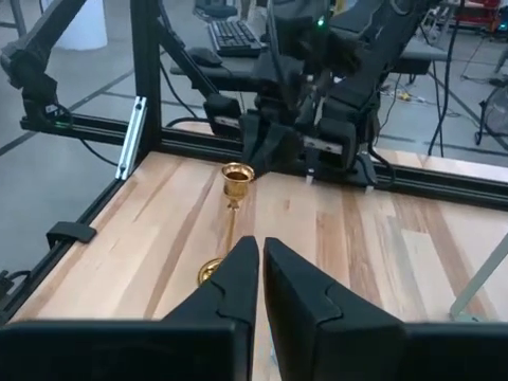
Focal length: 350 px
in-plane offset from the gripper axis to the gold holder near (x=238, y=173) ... left 0.002 metres, then down 0.044 metres
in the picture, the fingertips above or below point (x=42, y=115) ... below
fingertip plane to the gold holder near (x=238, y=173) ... 0.226 metres
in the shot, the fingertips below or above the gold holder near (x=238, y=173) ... below
